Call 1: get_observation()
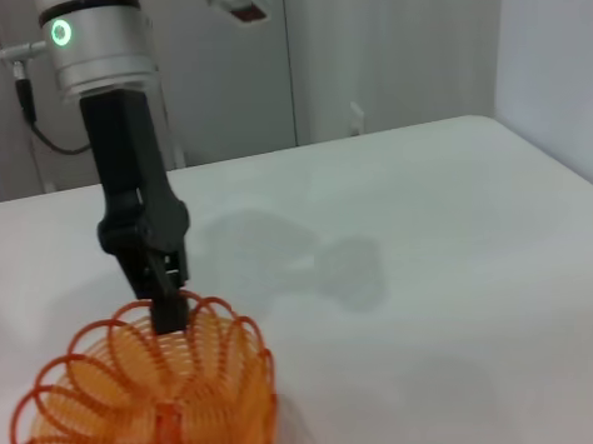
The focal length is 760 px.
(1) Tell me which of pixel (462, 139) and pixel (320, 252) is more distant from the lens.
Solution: pixel (462, 139)
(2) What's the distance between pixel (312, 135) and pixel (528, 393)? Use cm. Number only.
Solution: 166.8
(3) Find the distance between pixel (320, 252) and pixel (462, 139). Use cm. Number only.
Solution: 26.8
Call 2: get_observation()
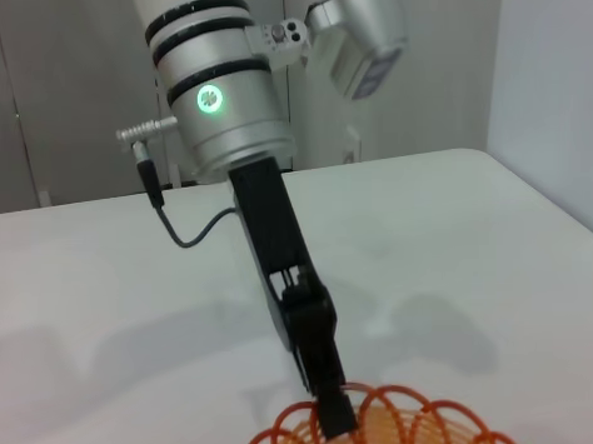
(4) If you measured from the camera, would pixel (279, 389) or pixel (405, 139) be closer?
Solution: pixel (279, 389)
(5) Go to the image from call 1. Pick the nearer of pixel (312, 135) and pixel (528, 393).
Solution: pixel (528, 393)
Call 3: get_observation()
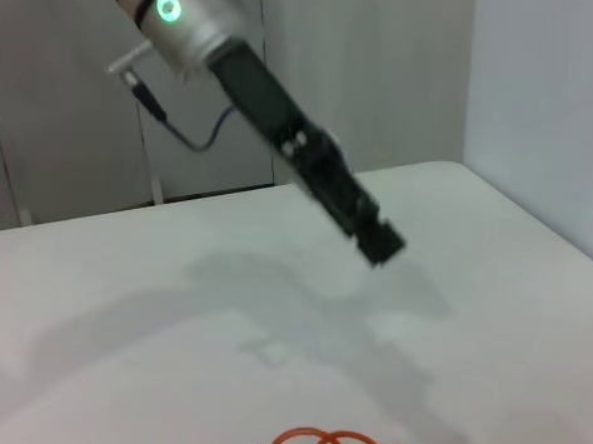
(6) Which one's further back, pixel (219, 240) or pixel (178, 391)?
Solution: pixel (219, 240)
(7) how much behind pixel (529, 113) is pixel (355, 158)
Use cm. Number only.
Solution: 87.8
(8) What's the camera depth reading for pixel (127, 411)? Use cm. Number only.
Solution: 52.5
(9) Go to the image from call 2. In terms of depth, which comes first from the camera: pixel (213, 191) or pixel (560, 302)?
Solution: pixel (560, 302)
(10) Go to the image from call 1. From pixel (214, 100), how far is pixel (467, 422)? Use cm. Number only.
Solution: 172.4
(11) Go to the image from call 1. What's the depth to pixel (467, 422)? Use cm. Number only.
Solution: 45.8
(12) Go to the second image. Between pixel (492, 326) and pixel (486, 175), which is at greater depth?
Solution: pixel (486, 175)
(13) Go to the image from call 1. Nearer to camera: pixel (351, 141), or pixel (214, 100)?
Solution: pixel (351, 141)
